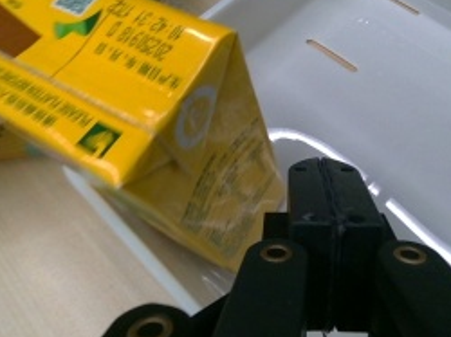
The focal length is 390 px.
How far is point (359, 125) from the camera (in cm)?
19.5
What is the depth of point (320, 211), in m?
0.079
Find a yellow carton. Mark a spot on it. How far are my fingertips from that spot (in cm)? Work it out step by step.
Where the fingertips would meet: pixel (311, 182), depth ≈ 11.2 cm
Yellow carton: pixel (112, 74), depth ≈ 7.9 cm
Ahead = object depth − fingertip depth = 7.9 − 11.2 = -3.3 cm
Right of the fingertips ≈ -4.3 cm
Down from the fingertips ≈ -2.4 cm
Total distance = √(ahead² + right² + down²) = √((-3.3)² + (-4.3)² + (-2.4)²) = 5.9 cm
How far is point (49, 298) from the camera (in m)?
0.172
